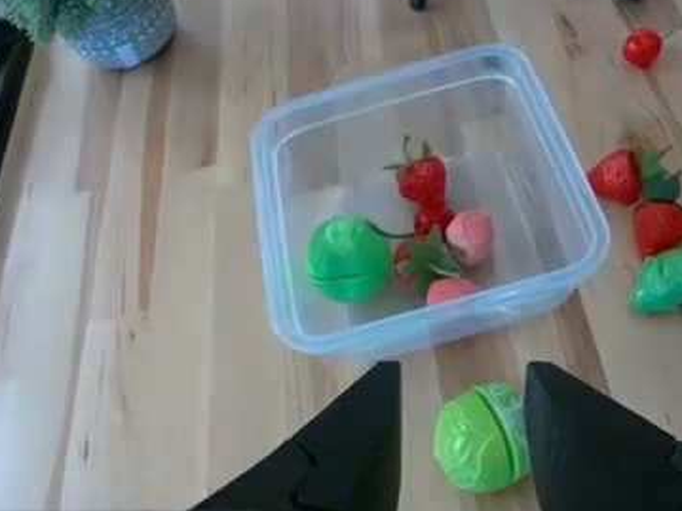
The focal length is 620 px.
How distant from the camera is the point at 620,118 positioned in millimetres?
405

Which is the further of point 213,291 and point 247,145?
point 247,145

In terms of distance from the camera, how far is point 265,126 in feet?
1.297

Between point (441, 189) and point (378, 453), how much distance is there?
1.037ft

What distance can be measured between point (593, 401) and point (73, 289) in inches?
16.82

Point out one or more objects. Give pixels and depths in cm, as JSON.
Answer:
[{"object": "round bright green toy fruit", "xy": [348, 257], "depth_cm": 35.2}]

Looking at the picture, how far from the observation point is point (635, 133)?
39.4cm

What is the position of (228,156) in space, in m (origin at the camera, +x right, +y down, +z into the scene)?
(-0.082, -0.074, 0.483)

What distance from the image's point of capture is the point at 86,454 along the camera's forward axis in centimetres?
37.5

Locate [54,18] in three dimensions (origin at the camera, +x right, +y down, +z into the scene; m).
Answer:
(-0.212, -0.177, 0.499)

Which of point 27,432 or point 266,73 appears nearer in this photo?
point 27,432

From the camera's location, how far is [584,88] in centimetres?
42.8

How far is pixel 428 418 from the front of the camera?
32.8cm

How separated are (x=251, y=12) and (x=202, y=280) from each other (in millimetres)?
282

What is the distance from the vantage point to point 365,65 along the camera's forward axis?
1.639ft

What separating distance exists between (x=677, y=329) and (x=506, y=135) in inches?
6.70

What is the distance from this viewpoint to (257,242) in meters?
0.430

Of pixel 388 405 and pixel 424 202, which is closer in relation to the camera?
pixel 388 405
